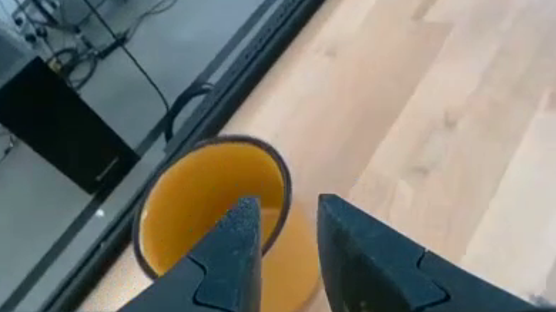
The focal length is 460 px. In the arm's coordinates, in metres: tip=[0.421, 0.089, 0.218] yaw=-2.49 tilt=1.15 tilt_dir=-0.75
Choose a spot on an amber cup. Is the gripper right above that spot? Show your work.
Amber cup: at (196, 203)
Where the gripper would land: below the image
Error right in the image ≈ -0.110 m
Error up in the image ≈ 0.136 m
Image right, in the arm's axes = (cos(yaw), sin(yaw)) = (cos(-2.49), sin(-2.49)) = (-0.795, -0.606)
Image up, in the arm's axes = (-sin(yaw), cos(yaw)) = (0.606, -0.795)
Move = error right × image right + error up × image up = -0.110 × (-0.795, -0.606) + 0.136 × (0.606, -0.795) = (0.170, -0.041) m
Goal = tip + move = (0.421, 0.089) + (0.170, -0.041) = (0.591, 0.048) m
Distance to move = √(0.170² + (-0.041)²) = 0.175 m
Lined up (within 0.02 m)? 0.175 ≥ 0.02, so no
